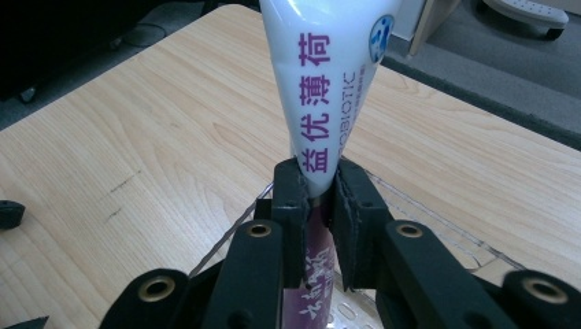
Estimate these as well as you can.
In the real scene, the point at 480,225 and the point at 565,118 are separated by 1217 millimeters, point to point.
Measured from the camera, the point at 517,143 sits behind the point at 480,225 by 45 millimeters.
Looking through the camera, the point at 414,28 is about 1217 millimeters away.
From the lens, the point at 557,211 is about 236 millimeters away.
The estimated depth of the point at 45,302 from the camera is 205 millimeters.
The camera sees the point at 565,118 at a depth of 1074 millimeters.
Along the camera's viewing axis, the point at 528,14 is 1293 millimeters out.
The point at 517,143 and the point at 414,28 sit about 1126 millimeters from each other.
